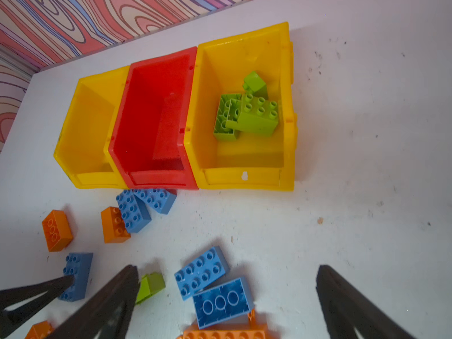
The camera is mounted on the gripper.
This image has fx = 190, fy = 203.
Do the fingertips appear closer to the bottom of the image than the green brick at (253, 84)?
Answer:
yes
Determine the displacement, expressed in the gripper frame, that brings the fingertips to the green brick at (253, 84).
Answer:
right 3.4 cm, then up 6.4 cm, then forward 22.8 cm
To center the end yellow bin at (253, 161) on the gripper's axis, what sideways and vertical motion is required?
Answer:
right 3.5 cm, then down 3.0 cm
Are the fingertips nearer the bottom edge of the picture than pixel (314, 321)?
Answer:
no
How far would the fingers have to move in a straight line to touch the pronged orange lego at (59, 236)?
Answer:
about 37.8 cm
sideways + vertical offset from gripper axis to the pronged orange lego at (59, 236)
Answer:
left 29.1 cm, then down 16.0 cm
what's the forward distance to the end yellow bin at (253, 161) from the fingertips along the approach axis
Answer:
about 18.8 cm
